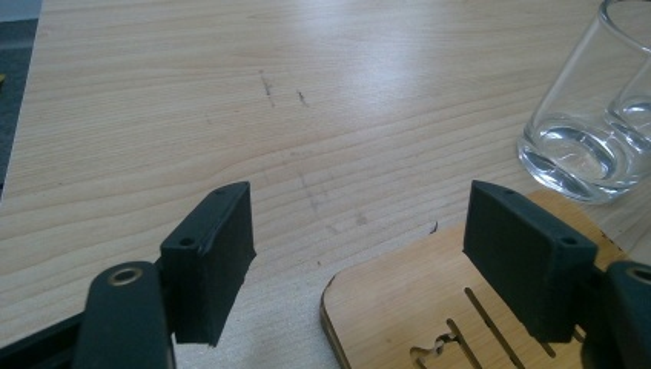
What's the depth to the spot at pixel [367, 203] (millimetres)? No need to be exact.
179 millimetres

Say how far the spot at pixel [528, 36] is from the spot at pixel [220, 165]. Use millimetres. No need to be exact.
300 millimetres

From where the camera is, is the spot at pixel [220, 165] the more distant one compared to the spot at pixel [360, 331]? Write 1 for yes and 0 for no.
1

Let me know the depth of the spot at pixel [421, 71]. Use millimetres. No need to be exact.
258 millimetres

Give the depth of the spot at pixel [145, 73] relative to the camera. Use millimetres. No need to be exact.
233 millimetres

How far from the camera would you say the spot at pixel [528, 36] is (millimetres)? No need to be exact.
305 millimetres

